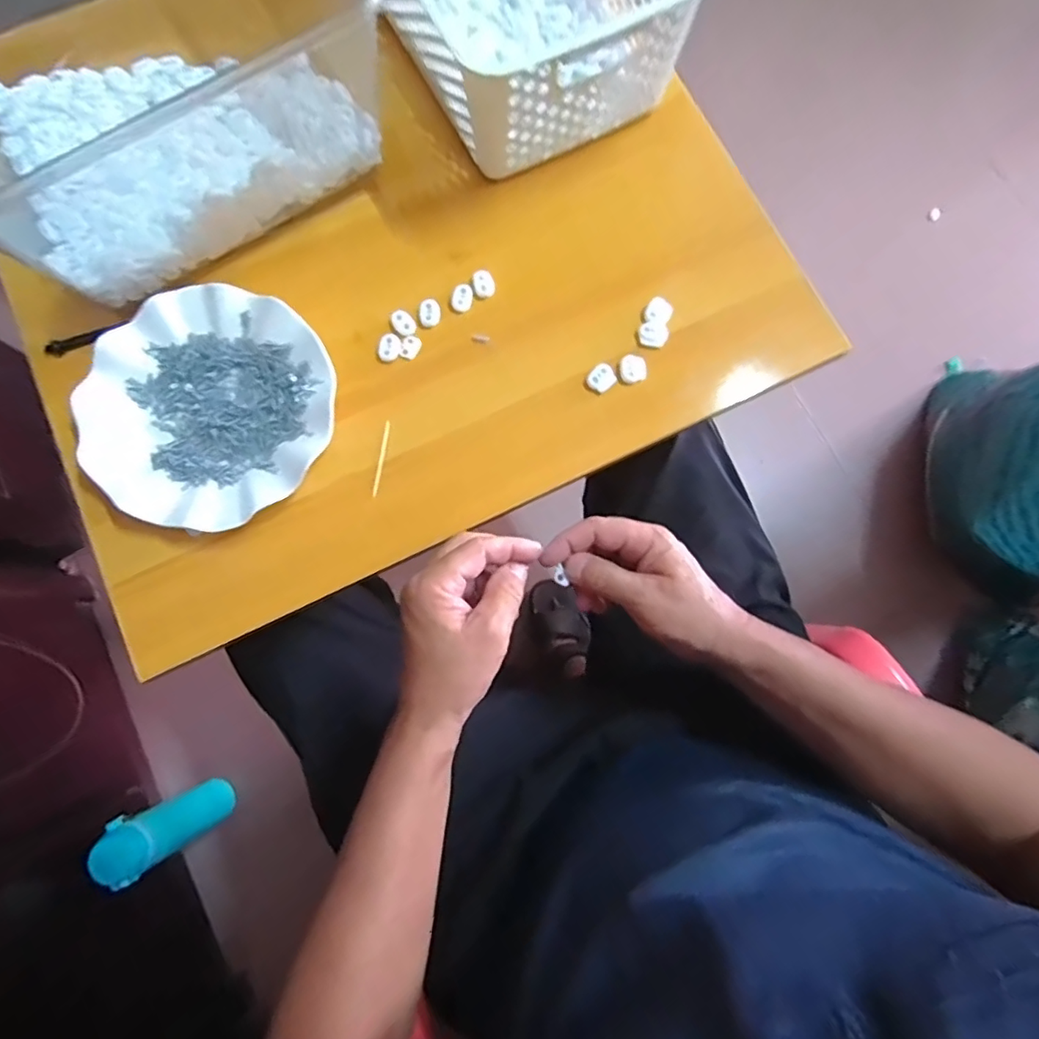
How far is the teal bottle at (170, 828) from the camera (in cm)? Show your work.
Endpoints: (90, 877), (229, 782)
Actual size ≈ 21.6 cm
Size in pixels = √((229 − 90)² + (877 − 782)²) = 168 px
Focal length ≈ 570 px
Distance from the camera = focal length × actual size ÷ size in pixels = 570 × 21.6 ÷ 168 = 73.3 cm
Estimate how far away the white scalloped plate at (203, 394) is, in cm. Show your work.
Endpoints: (69, 407), (334, 407)
Actual size ≈ 19.9 cm
Size in pixels = 334 − 69 = 265 px
Distance from the camera = focal length × actual size ÷ size in pixels = 570 × 19.9 ÷ 265 = 42.8 cm
